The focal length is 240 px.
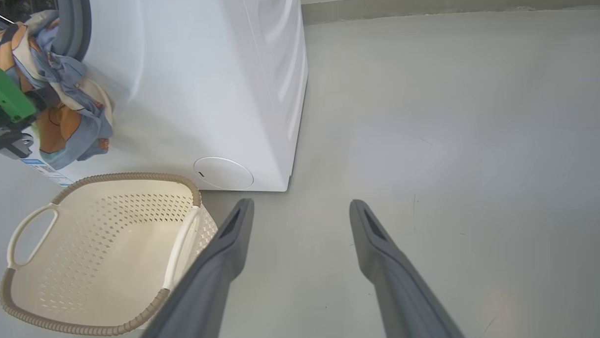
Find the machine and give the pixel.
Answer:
(201, 87)

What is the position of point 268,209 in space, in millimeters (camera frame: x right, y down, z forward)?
(-62, 79, 475)

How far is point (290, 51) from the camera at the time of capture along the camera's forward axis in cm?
49.1

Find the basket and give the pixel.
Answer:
(126,178)

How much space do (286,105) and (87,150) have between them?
31.6 centimetres

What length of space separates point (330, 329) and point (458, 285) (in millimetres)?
196

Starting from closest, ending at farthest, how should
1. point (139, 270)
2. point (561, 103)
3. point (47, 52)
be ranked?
point (47, 52), point (139, 270), point (561, 103)

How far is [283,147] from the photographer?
0.44m

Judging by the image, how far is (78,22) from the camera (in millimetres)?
252

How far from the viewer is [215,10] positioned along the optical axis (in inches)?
8.71

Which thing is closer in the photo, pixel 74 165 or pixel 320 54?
pixel 74 165

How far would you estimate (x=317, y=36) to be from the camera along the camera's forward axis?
2.877 ft

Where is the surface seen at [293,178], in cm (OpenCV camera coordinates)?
(-1.2, 1.9, 51.2)

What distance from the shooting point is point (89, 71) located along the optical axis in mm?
302

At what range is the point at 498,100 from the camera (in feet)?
1.87

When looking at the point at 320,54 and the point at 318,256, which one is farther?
the point at 320,54

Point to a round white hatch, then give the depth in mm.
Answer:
(224, 173), 441 mm

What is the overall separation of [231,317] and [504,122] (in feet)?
2.17

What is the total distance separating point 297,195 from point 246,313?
0.712ft

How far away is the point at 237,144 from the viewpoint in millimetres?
373
